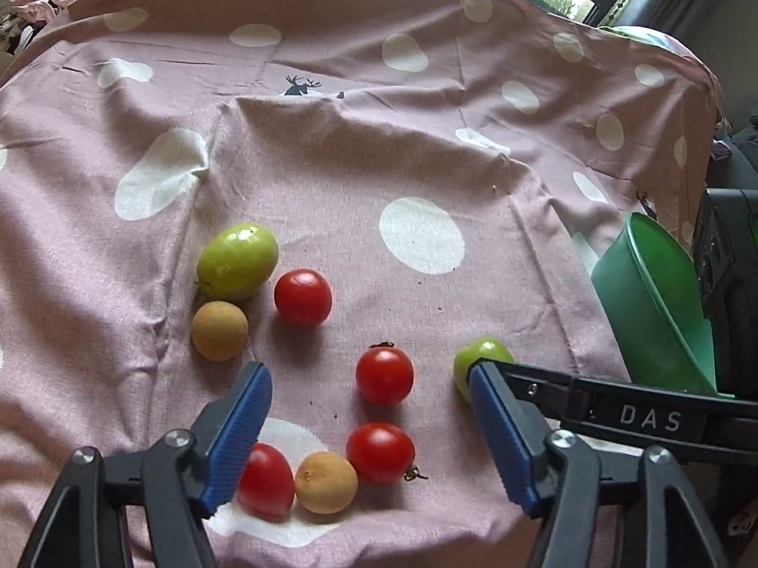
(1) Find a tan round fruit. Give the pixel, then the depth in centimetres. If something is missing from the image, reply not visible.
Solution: [326, 481], 11.9 centimeters
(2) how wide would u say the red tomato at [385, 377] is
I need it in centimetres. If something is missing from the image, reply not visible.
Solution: 2.8 centimeters
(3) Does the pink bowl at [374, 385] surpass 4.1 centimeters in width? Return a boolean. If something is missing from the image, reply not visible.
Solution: not visible
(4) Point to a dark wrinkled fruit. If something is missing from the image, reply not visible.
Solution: not visible
